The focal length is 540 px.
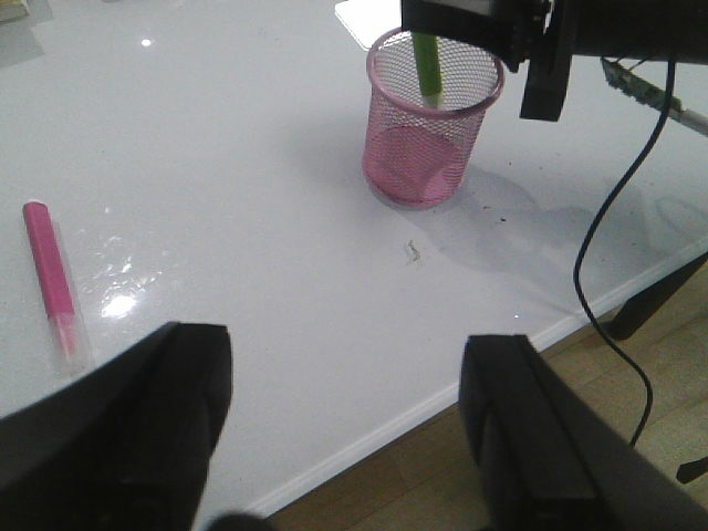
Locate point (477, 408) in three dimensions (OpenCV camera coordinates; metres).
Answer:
(0.022, 0.030, 0.099)

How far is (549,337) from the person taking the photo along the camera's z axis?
1.172ft

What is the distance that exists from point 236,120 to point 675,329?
112.7 cm

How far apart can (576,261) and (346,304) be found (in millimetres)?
163

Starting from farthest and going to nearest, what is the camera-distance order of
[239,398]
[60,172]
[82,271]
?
[60,172]
[82,271]
[239,398]

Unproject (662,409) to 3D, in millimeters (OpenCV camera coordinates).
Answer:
(614, 338, 1094)

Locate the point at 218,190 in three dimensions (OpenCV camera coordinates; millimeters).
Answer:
(-103, -38, 409)

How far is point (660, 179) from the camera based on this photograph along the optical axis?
0.436m

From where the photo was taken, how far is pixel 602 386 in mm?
1114

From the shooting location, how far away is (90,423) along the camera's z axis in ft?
0.249

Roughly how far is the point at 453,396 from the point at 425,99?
0.207 metres

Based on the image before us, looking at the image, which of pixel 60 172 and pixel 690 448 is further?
pixel 690 448

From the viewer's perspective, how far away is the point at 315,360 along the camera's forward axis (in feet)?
1.116

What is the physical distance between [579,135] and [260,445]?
0.350m

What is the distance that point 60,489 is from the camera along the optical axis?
69 mm

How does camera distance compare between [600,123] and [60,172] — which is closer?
[60,172]

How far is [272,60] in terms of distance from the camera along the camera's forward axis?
1.615ft

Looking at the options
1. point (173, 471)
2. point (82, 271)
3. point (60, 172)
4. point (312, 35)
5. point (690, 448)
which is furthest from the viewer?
point (690, 448)

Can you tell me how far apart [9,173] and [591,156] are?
45.3 centimetres

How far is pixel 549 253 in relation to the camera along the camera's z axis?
39.2 cm

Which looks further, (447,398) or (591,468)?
(447,398)

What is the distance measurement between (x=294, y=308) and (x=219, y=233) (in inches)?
3.18

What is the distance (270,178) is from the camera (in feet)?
1.370
